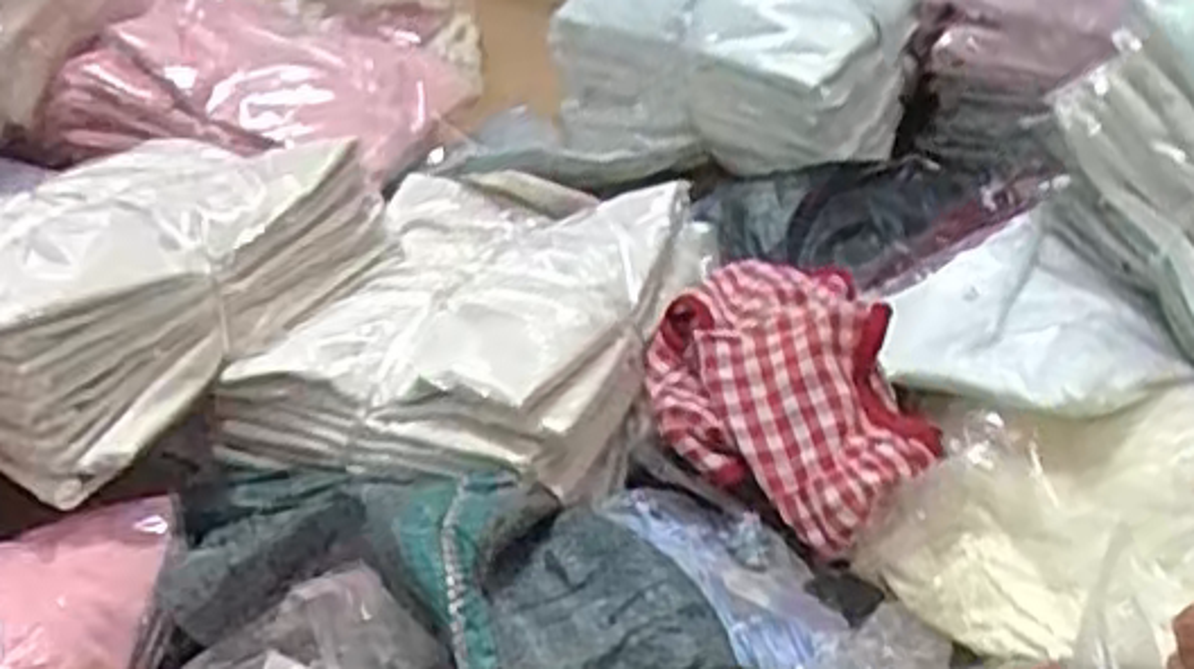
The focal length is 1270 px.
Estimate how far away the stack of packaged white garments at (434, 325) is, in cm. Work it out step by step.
Endpoints: (215, 383), (642, 383)
True size ≈ 27.8 cm
Size in pixels = 642 − 215 = 427 px
Distance = focal length × true size / size in pixels = 1270 × 27.8 / 427 = 82.7 cm
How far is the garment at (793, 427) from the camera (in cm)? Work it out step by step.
Endpoints: (689, 289), (894, 486)
True size ≈ 16.7 cm
Size in pixels = √((894 − 689)² + (486 − 289)²) = 284 px
Distance = focal length × true size / size in pixels = 1270 × 16.7 / 284 = 74.7 cm
